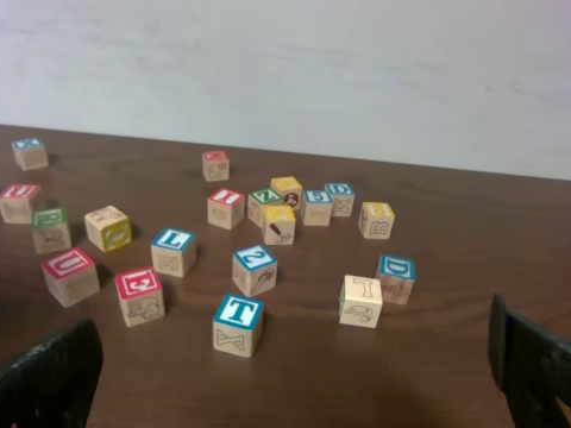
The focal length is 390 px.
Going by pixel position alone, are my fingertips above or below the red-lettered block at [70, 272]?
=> below
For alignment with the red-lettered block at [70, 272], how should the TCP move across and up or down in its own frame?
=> 17.4 cm left / 9.6 cm down
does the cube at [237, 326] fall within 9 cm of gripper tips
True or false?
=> false
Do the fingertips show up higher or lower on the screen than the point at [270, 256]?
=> lower
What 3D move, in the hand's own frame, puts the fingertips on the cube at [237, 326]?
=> 4.0 cm left / 11.5 cm down / 14.2 cm forward
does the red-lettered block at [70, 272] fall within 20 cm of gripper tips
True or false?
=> false
